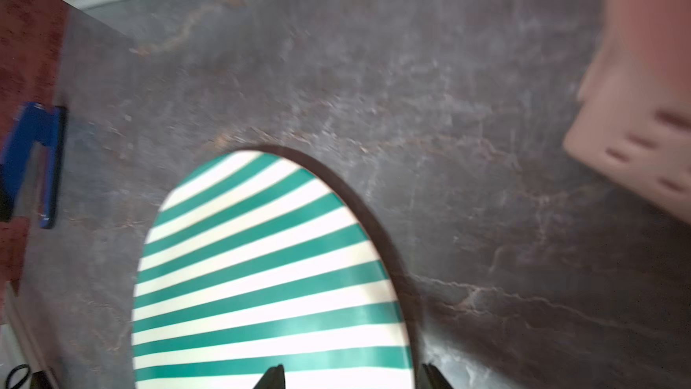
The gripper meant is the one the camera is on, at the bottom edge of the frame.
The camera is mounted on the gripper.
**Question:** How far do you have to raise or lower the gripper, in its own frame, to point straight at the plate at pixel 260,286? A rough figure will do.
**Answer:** Down by 2 cm.

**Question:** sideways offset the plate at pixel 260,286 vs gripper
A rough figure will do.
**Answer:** Left by 6 cm.

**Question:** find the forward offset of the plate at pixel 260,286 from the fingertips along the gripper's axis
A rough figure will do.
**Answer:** About 8 cm.

